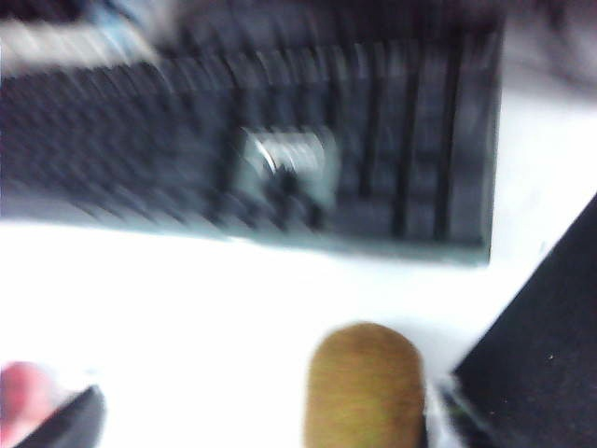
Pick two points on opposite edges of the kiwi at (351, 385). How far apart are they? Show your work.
Real span ~ 5.0 cm
Opposite edges: (307, 385), (423, 385)
Span in pixels = 423 - 307 = 116 px
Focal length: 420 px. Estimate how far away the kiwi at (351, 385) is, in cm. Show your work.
Depth = focal length * real span / span in pixels = 420 * 5.0 / 116 = 18.1 cm
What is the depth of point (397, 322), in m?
0.225
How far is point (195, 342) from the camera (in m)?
0.258
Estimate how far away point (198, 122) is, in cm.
26.8
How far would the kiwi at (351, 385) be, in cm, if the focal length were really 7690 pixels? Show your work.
Depth = focal length * real span / span in pixels = 7690 * 5.0 / 116 = 331.5 cm
